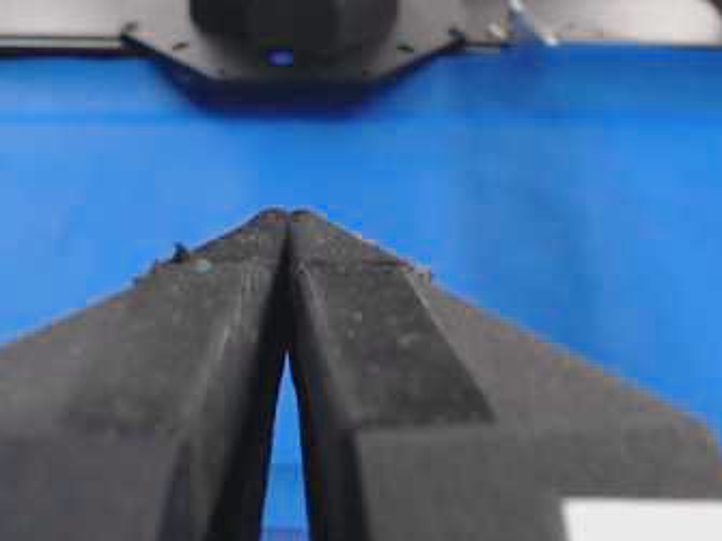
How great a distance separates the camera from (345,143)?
28.84 inches

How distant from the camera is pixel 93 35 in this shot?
789 mm

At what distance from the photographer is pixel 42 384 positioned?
0.101 meters

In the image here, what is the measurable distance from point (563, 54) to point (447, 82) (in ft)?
0.222

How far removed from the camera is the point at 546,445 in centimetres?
8.8

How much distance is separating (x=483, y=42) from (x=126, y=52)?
0.207m

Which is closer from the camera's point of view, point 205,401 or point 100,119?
point 205,401

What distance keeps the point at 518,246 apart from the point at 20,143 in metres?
0.268

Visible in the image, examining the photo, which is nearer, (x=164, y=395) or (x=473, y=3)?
(x=164, y=395)

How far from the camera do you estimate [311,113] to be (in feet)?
2.477

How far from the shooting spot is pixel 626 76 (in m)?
0.778

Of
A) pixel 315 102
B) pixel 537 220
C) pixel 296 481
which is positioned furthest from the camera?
pixel 315 102

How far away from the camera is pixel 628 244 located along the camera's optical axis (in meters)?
0.670

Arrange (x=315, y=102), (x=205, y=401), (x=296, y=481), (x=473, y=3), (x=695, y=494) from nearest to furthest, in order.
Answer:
(x=695, y=494) → (x=205, y=401) → (x=296, y=481) → (x=315, y=102) → (x=473, y=3)

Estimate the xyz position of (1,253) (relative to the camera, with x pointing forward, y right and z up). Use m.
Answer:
(0.643, -0.171, 0.008)

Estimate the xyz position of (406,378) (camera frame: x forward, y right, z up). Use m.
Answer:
(0.104, 0.003, -0.008)

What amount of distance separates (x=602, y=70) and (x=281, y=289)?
65.4cm

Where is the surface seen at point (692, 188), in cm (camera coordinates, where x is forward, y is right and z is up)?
(71.2, 16.9, 4.2)

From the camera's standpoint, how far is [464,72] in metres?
0.780

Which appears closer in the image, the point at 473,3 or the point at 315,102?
the point at 315,102

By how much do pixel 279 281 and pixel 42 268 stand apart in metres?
0.506

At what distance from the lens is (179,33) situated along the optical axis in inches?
30.48

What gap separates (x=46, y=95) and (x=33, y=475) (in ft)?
2.277
